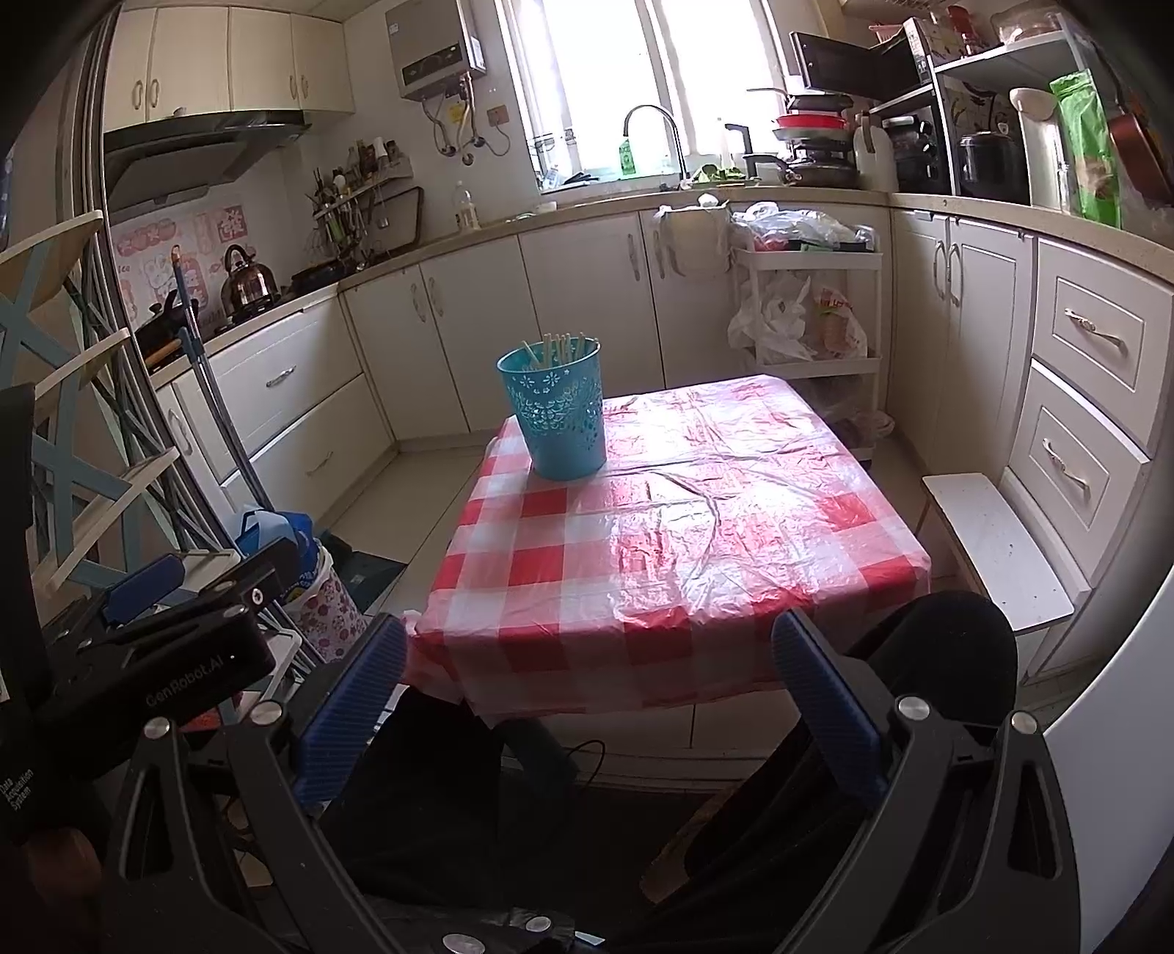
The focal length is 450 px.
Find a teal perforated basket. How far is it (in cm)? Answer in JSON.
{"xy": [556, 402], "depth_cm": 53.1}
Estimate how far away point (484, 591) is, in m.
0.442
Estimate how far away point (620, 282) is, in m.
1.257
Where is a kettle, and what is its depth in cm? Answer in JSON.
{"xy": [250, 289], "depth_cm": 122.7}
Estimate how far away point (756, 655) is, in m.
0.371
